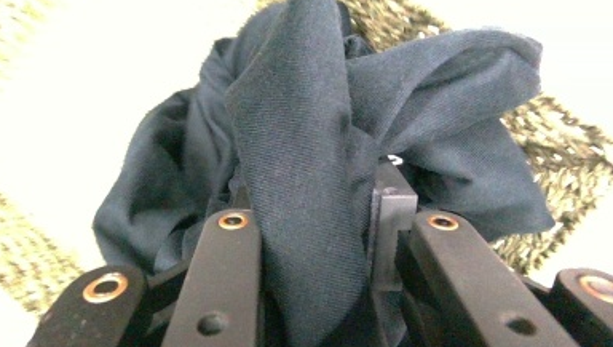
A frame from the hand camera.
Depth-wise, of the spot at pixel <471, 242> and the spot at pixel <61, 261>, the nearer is the spot at pixel <471, 242>.
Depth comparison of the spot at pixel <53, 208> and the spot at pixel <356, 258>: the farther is the spot at pixel <53, 208>.
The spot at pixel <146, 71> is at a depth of twenty-seven centimetres.
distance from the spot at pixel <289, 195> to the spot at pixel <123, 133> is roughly twenty-four centimetres
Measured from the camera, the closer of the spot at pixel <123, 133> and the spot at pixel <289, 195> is the spot at pixel <289, 195>.
